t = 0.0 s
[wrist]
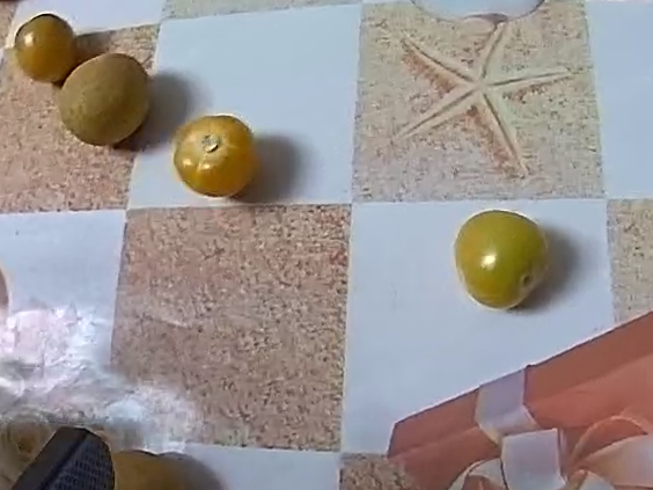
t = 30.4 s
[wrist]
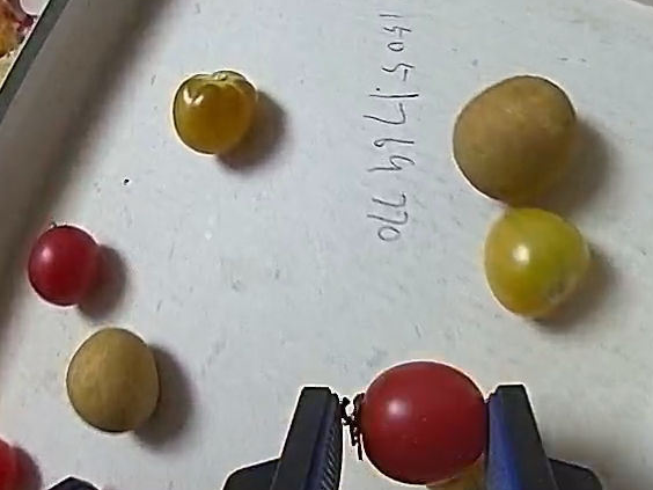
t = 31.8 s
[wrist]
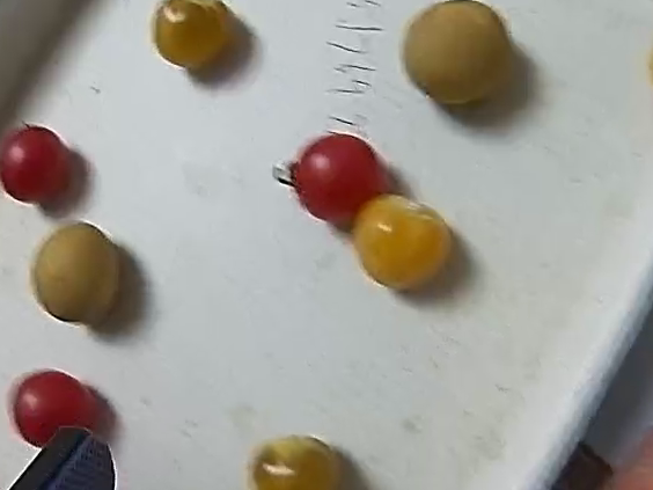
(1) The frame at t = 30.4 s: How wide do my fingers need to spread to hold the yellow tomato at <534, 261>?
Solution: ~0.9 inches
